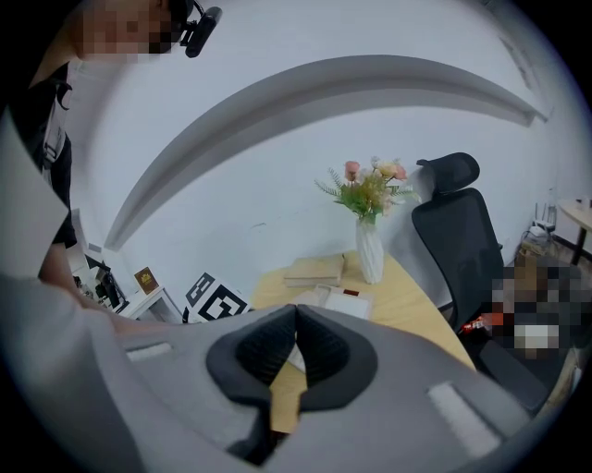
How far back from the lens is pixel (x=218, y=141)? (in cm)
Close to 54.0 cm.
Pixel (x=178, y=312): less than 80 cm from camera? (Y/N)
N
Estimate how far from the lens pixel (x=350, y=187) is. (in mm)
I'd estimate 315 mm.
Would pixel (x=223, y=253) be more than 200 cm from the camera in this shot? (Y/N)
N
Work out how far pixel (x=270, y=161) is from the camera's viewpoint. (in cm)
Maybe 55.3 cm.
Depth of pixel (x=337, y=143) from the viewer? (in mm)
It's about 500 mm away.
